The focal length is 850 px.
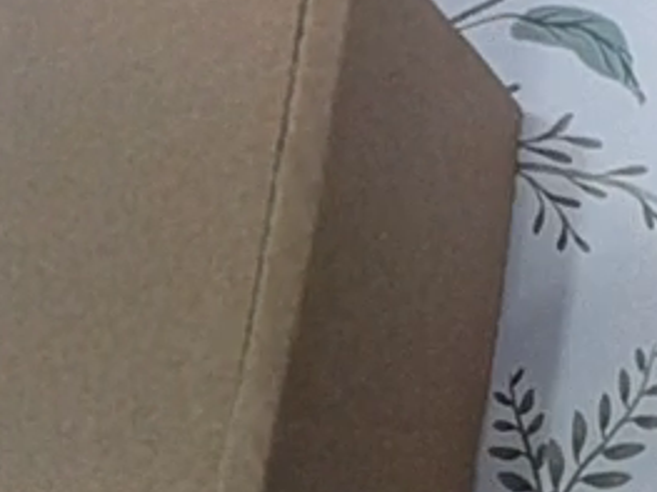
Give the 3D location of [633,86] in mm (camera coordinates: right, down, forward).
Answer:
(51, -26, 133)

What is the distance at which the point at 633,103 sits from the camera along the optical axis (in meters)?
0.133

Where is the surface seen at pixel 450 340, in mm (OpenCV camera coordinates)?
(17, 13, 120)

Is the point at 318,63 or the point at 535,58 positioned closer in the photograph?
the point at 318,63

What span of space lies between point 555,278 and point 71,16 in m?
0.084

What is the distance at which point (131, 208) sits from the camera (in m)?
0.100

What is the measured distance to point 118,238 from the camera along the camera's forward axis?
0.326 feet

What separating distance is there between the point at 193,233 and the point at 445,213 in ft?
0.125

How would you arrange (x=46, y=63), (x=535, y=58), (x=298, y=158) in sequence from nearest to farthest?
(x=298, y=158) → (x=46, y=63) → (x=535, y=58)

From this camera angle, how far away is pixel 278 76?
0.309ft

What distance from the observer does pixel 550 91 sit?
141 millimetres

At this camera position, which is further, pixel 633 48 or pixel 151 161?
pixel 633 48

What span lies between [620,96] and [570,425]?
0.174 feet

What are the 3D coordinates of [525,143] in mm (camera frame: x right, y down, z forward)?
(34, -17, 142)

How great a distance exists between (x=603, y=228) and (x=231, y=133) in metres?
0.067

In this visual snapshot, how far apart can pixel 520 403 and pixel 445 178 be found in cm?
4.1

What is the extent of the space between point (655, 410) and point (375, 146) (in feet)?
0.200

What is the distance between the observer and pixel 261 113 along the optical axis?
94mm

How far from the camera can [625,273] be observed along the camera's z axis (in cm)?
12.8

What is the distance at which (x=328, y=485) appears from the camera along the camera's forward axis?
93 millimetres

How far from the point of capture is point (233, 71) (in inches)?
3.83

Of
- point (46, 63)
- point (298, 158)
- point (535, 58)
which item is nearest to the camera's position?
point (298, 158)

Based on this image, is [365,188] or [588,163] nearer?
[365,188]
